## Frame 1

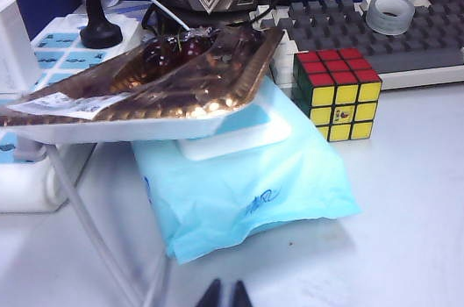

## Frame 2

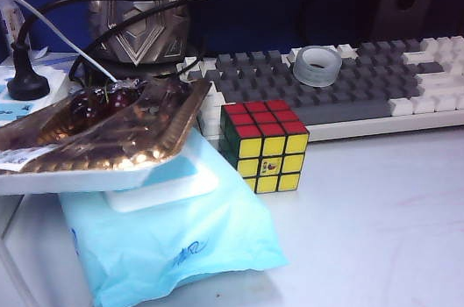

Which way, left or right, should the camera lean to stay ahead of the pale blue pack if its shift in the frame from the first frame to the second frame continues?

left

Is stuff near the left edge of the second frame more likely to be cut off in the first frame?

no

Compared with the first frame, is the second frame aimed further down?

no

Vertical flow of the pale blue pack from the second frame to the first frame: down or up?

up

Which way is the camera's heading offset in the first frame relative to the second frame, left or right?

left

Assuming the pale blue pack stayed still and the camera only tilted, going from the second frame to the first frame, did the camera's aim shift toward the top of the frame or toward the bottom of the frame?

toward the bottom of the frame

